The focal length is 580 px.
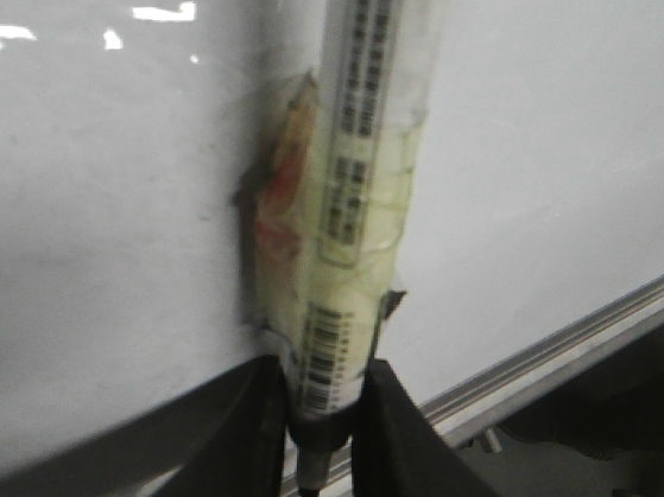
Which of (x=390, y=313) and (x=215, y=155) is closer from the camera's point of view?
(x=215, y=155)

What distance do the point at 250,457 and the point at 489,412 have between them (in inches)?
4.78

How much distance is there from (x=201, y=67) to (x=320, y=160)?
0.024 meters

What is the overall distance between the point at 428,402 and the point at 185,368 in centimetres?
8.2

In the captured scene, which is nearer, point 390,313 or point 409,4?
point 409,4

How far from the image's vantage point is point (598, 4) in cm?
13.0

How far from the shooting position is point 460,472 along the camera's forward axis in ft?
0.257

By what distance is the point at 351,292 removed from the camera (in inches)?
3.51

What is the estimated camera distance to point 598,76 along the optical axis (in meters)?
0.141

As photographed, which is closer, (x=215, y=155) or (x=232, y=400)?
(x=215, y=155)

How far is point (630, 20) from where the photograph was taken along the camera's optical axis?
5.43 inches

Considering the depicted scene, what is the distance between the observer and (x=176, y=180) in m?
0.094

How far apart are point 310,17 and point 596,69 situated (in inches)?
3.22

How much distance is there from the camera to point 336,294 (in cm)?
9.0

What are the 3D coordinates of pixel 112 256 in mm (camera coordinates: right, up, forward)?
(-36, -1, 95)

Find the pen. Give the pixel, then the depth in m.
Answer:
[353, 212], 0.082 m

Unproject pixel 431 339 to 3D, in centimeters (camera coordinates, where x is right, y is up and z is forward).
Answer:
(2.7, -2.4, 15.7)

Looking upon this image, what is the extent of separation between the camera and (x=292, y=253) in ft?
0.316
